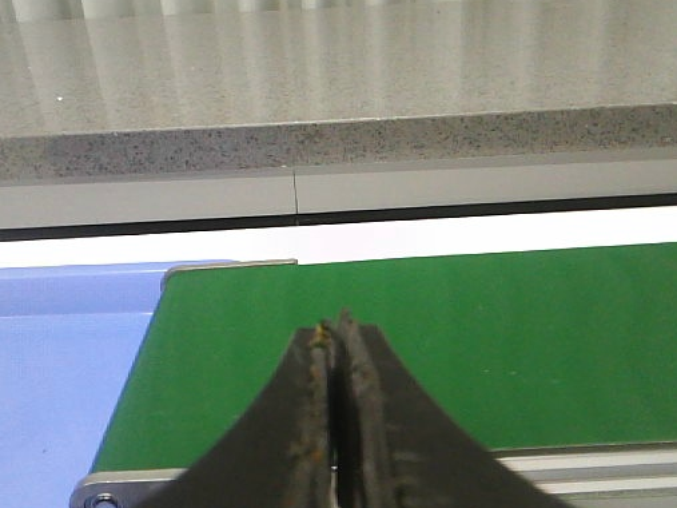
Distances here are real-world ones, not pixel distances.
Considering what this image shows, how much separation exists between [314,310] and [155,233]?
0.283m

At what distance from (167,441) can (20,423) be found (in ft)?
0.515

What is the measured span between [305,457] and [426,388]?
22.0cm

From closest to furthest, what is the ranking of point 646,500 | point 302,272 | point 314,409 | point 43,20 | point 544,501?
point 544,501 < point 314,409 < point 646,500 < point 302,272 < point 43,20

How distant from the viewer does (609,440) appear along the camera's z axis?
260 mm

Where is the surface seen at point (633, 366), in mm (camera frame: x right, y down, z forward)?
(129, 49, 293)

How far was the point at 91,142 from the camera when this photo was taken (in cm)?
52.7

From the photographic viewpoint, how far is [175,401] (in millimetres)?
284

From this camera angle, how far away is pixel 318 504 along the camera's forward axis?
7.7cm

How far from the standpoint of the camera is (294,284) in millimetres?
360

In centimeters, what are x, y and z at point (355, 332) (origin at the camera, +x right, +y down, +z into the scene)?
(0.3, 1.3, 11.1)

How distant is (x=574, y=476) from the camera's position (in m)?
0.260

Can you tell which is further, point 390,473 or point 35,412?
point 35,412

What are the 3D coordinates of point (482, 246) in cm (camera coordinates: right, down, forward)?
(11.5, -0.6, 52.5)

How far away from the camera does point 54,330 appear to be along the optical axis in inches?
17.52

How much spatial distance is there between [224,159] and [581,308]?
31.7cm

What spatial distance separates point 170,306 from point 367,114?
26.6 cm

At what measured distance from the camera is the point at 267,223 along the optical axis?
574 mm

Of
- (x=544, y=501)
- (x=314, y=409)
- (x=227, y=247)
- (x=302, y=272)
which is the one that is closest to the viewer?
(x=544, y=501)

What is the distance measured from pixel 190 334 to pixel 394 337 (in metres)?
0.099

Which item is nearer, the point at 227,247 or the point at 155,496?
the point at 155,496

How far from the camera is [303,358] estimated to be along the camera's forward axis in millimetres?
99

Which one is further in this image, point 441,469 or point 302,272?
point 302,272
